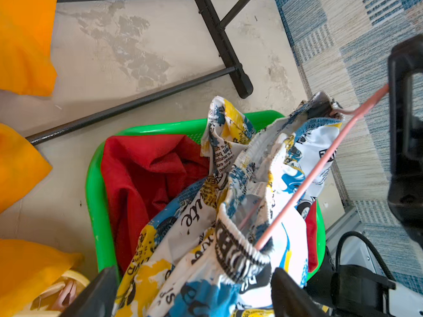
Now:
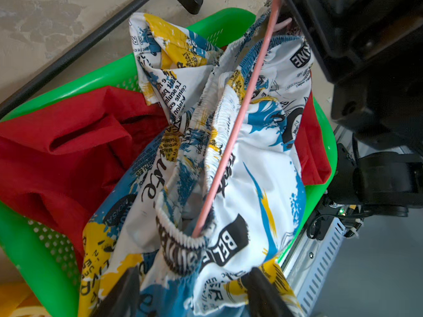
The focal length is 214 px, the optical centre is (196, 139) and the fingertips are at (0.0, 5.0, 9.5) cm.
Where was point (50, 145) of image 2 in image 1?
[150, 163]
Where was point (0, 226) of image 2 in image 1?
[93, 204]
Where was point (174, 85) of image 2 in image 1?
[227, 152]
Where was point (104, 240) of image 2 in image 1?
[151, 242]
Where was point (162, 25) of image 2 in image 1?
[232, 110]
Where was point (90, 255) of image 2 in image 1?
[143, 248]
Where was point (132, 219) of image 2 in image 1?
[172, 235]
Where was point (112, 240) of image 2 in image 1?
[154, 245]
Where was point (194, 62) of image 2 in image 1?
[243, 140]
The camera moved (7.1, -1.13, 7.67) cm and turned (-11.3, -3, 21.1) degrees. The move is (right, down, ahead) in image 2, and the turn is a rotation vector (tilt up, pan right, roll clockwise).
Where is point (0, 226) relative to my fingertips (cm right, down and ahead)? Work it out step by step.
Same point in image 1: (93, 204)
Lens distortion: small
Without the rotation = (93, 204) rotated by (11.3, 3, -21.1) degrees = (132, 188)
Parallax in x = 132 - 0 = 132 px
Pixels from centre = 132 - 196 = -64 px
Depth = (focal length · move right - pixels from centre · move ahead) / parallax = (214 · 7.1 - (-64) · 7.67) / 132 = (1519.4 - (-490.88)) / 132 = 2010.28 / 132 = 15.2 cm
Right of the camera ≈ -13.9 cm
Down from the camera ≈ 5.8 cm
From the fingertips = (right, down, depth) - fingertips = (-13.9, 5.8, 15.2) - (0.0, 5.0, 9.5) = (-13.9, 0.8, 5.7) cm
Between the fingers? no
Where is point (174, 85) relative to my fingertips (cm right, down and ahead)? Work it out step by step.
Same point in image 1: (227, 152)
Lens distortion: small
Without the rotation = (227, 152) rotated by (11.3, 3, -21.1) degrees = (234, 96)
Parallax in x = 234 - 174 = 60 px
Pixels from centre = 234 - 196 = 38 px
Depth = (focal length · move right - pixels from centre · move ahead) / parallax = (214 · 7.1 - 38 · 7.67) / 60 = (1519.4 - 291.46) / 60 = 1227.94 / 60 = 20.5 cm
Right of the camera ≈ -2.0 cm
Down from the camera ≈ -4.8 cm
From the fingertips = (right, down, depth) - fingertips = (-2.0, -4.8, 20.5) - (0.0, 5.0, 9.5) = (-2.0, -9.8, 11.0) cm
Between the fingers? no
